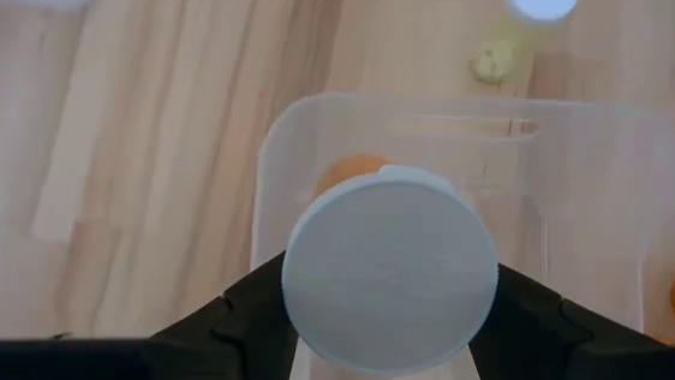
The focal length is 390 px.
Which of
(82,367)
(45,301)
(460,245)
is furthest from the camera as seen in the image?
(45,301)

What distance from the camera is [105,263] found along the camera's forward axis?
200mm

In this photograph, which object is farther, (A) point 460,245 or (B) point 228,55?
(B) point 228,55

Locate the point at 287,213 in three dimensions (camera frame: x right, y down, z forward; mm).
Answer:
(-25, 12, 201)

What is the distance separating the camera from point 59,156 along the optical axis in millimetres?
210

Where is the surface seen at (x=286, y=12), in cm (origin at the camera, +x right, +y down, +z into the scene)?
(-2.8, -9.9, 22.0)

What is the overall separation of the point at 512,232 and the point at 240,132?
0.15 metres

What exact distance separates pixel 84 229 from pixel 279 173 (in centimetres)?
10.4

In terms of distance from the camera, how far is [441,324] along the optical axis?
8.0 cm

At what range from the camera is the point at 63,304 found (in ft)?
0.65

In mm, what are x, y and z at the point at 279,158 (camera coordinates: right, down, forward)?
(-30, -17, 207)

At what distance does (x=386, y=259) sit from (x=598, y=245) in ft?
0.56

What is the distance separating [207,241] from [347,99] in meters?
0.10

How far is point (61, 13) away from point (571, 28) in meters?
0.28

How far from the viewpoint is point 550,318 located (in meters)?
0.07

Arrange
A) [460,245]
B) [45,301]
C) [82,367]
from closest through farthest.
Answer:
[82,367]
[460,245]
[45,301]

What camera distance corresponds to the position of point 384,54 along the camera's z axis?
8.44 inches

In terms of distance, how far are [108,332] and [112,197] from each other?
68 millimetres

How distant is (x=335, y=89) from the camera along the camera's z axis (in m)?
0.21

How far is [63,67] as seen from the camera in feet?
0.72

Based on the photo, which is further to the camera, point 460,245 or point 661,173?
point 661,173

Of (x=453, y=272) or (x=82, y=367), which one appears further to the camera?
(x=453, y=272)

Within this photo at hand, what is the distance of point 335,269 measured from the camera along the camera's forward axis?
0.08 m
